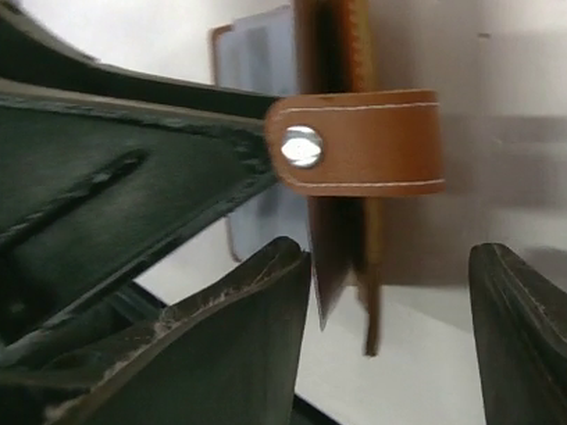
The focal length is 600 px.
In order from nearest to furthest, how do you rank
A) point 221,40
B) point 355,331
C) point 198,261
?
point 355,331 < point 221,40 < point 198,261

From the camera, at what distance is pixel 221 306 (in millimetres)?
101

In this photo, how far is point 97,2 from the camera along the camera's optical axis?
426 mm

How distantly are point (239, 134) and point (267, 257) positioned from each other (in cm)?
3.6

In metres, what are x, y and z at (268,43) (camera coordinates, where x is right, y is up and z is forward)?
(-0.005, 0.068, 0.242)

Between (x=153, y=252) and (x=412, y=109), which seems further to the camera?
(x=153, y=252)

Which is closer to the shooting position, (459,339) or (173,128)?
(173,128)

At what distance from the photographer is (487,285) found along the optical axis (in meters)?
0.125

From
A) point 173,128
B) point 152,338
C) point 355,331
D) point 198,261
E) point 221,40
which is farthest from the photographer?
point 198,261

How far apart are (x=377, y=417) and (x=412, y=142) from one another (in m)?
0.133

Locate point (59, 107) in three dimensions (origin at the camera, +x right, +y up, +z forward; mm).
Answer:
(-51, 25, 150)

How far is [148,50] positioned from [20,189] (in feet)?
0.727

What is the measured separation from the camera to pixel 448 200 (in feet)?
0.568

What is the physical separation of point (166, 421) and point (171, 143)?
0.095 m

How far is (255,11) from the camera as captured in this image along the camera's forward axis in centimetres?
25.4

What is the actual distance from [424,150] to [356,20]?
0.040 m

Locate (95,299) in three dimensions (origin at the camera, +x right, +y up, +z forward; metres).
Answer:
(-0.044, -0.021, 0.156)

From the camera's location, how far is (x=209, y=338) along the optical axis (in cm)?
8.9

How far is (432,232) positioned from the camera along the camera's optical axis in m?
0.180

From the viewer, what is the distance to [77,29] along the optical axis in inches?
18.82

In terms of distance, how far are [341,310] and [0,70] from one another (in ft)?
0.472

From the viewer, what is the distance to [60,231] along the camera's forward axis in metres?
0.159

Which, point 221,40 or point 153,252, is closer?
point 153,252
